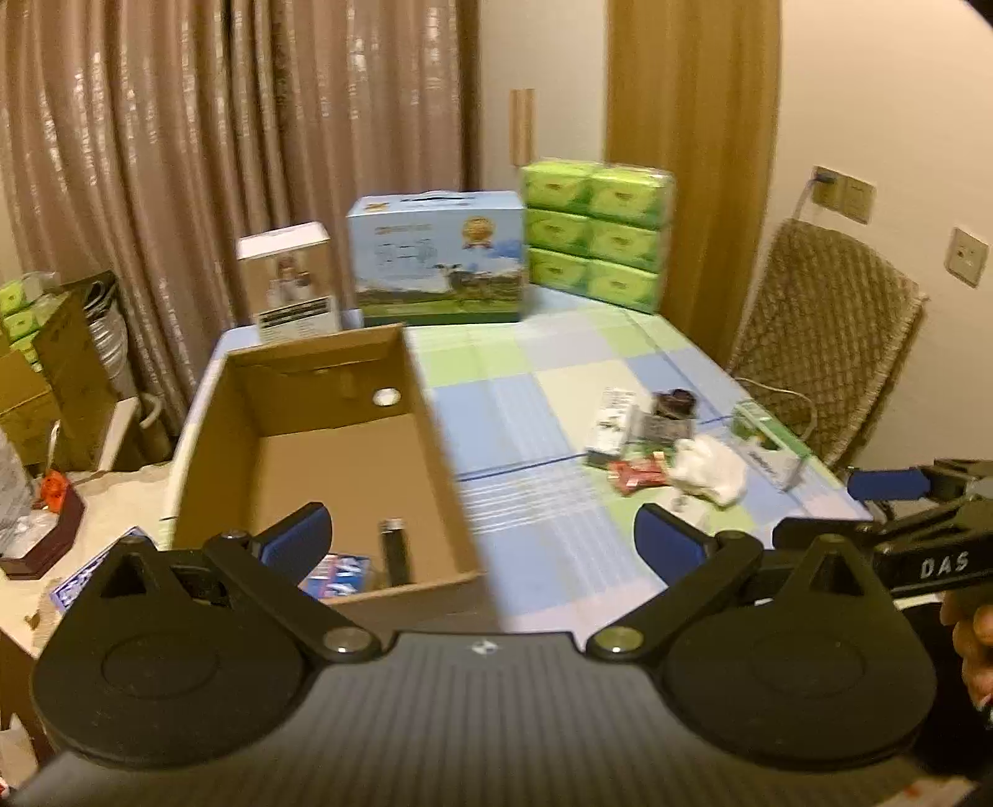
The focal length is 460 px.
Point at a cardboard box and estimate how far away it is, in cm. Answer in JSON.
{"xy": [432, 259], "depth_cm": 71.2}
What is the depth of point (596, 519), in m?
0.451
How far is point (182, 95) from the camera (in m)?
1.022
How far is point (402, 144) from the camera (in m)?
1.413
